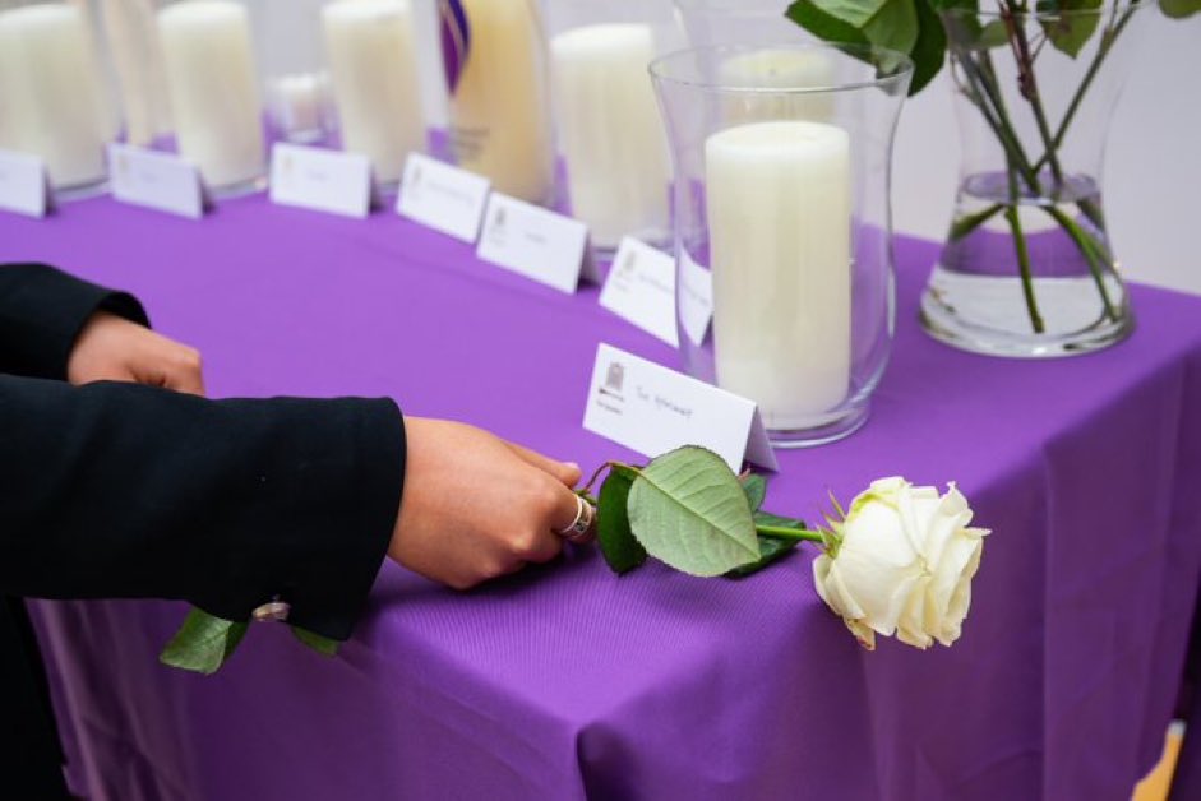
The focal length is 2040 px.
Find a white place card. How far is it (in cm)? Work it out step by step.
Location: (670, 412)
Opposite edges: (591, 384), (775, 455)
Span in the image = sqrt((775 - 591)**2 + (455 - 384)**2) = 197 px
Actual span ~ 9.5 cm
Distance from the camera = focal length * actual span / span in the image = 2040 * 9.5 / 197 = 98.4 cm
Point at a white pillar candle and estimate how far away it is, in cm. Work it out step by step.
Location: (781, 267)
Opposite edges: (774, 124), (789, 427)
Span in the image = sqrt((789 - 774)**2 + (427 - 124)**2) = 303 px
Actual span ~ 14.5 cm
Distance from the camera = focal length * actual span / span in the image = 2040 * 14.5 / 303 = 97.6 cm
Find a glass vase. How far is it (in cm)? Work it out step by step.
Location: (785, 228)
Opposite edges: (774, 45), (800, 443)
Span in the image = sqrt((800 - 774)**2 + (443 - 45)**2) = 399 px
Actual span ~ 19.2 cm
Distance from the camera = focal length * actual span / span in the image = 2040 * 19.2 / 399 = 98.2 cm
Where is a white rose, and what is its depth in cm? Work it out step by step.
Location: (902, 564)
Opposite edges: (858, 638), (952, 484)
Span in the image = sqrt((952 - 858)**2 + (638 - 484)**2) = 180 px
Actual span ~ 7.4 cm
Distance from the camera = focal length * actual span / span in the image = 2040 * 7.4 / 180 = 83.9 cm
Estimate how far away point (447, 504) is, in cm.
88.2
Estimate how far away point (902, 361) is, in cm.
110.2
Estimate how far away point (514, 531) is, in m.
0.876
